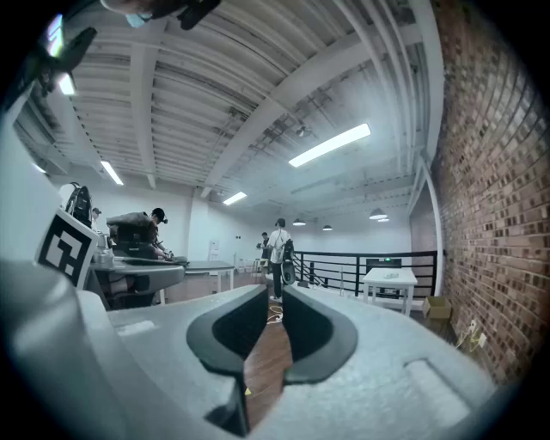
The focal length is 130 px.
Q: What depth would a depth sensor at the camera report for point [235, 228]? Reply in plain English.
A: The distance between the lens and point [235, 228] is 4.86 m.
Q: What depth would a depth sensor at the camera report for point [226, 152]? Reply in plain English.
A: The distance between the lens and point [226, 152] is 2.04 m.
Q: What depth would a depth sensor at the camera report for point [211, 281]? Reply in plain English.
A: The distance between the lens and point [211, 281] is 3.44 m.
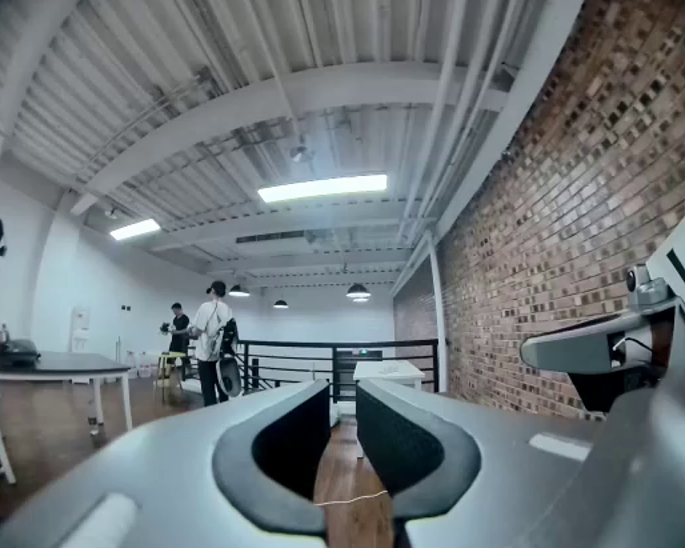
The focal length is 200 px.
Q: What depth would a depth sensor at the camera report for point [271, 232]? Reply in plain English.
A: The distance between the lens and point [271, 232] is 3.08 m.
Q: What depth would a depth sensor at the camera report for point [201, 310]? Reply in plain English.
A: The distance between the lens and point [201, 310] is 1.93 m.
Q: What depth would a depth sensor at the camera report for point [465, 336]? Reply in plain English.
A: The distance between the lens and point [465, 336] is 2.01 m.
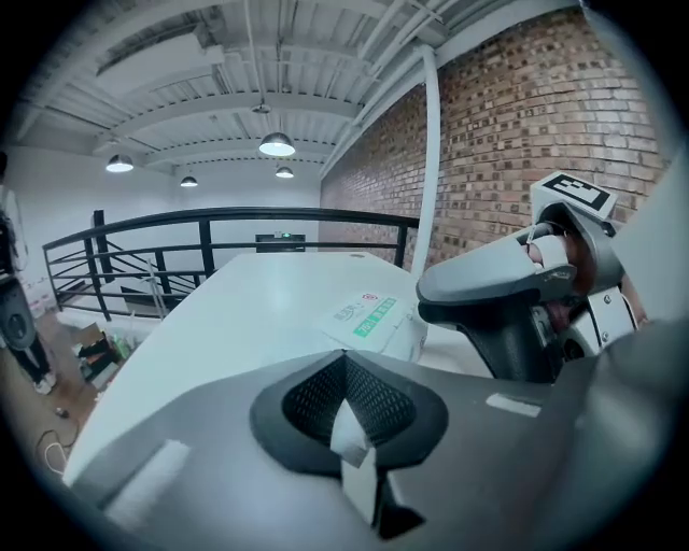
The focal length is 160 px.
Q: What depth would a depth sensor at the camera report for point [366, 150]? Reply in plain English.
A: The distance between the lens and point [366, 150] is 2.11 m.
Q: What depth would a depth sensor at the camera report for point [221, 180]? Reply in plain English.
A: The distance between the lens and point [221, 180] is 4.29 m.
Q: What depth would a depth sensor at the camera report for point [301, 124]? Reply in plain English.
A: The distance between the lens and point [301, 124] is 2.74 m.
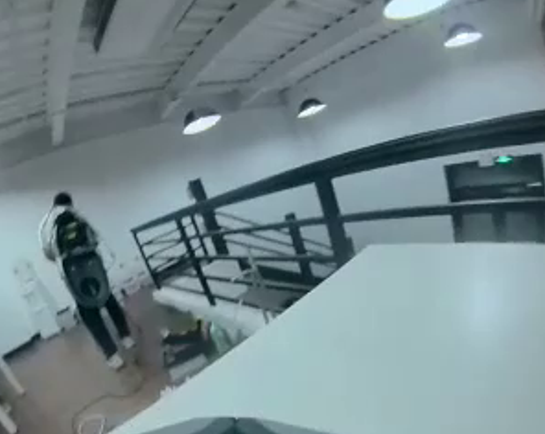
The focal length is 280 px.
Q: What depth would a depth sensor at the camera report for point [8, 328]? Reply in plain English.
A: The distance between the lens and point [8, 328] is 2.71 m.
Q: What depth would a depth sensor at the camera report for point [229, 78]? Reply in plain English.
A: The distance between the lens and point [229, 78] is 5.07 m.
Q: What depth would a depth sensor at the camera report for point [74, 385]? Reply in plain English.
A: The distance between the lens and point [74, 385] is 1.79 m.
